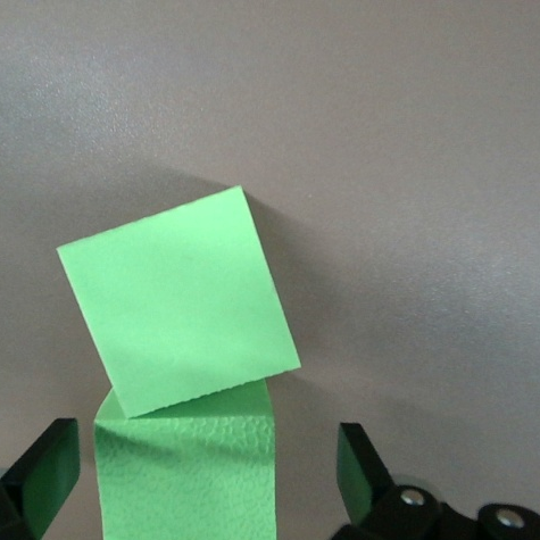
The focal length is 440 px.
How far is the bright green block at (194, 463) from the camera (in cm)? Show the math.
True size ≈ 5.8 cm
Edge pixels: (96, 465), (275, 463)
Apparent size = √((275 - 96)² + (465 - 463)²) = 179 px
Distance = focal length · true size / apparent size = 440 · 5.8 / 179 = 14.3 cm
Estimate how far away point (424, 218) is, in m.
0.190
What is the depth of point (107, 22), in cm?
18.0
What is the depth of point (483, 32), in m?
0.178
